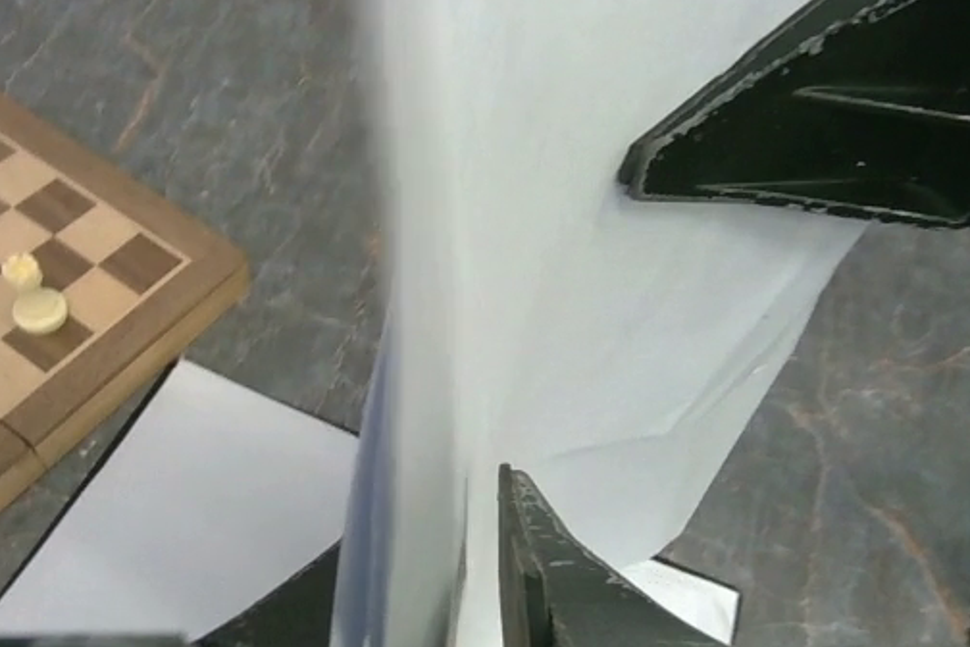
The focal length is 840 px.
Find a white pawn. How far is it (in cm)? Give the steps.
Pixel: (41, 303)
Edge pixels: (3, 265), (54, 327)
Size in the image = sqrt((54 - 3)^2 + (327 - 265)^2) = 80 px
Real size ≈ 3.7 cm
Depth = focal length * real size / size in the image = 840 * 3.7 / 80 = 38.9 cm
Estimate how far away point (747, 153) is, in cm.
17.2
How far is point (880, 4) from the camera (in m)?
0.155
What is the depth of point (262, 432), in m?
0.408
